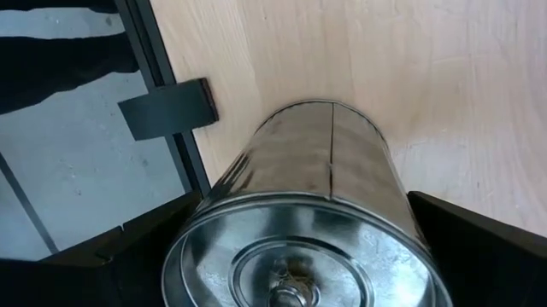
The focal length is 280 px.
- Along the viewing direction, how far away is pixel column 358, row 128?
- Approximately 12.0 cm.
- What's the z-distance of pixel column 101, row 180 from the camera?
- Approximately 122.4 cm.
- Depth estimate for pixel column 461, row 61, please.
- Approximately 11.6 cm.
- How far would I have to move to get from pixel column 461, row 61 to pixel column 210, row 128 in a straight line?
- Approximately 12.4 cm.
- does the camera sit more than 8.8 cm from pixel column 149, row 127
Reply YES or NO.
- YES.
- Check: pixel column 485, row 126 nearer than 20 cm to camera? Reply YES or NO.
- YES.
